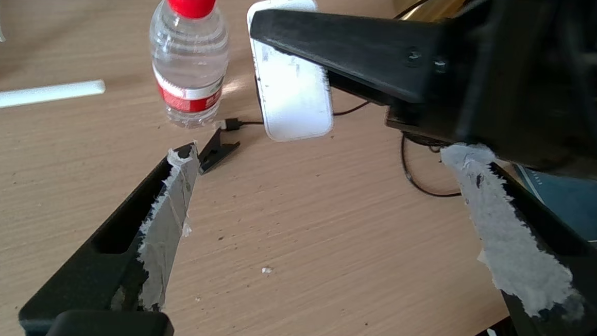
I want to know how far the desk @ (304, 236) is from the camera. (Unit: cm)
44.1 centimeters
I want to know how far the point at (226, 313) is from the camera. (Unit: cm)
38.7 centimeters
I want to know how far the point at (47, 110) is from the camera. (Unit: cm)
40.0 centimeters
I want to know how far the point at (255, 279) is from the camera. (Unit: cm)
40.8 centimeters
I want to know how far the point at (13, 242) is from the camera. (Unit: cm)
35.2 centimeters
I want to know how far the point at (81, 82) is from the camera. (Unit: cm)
39.6 centimeters
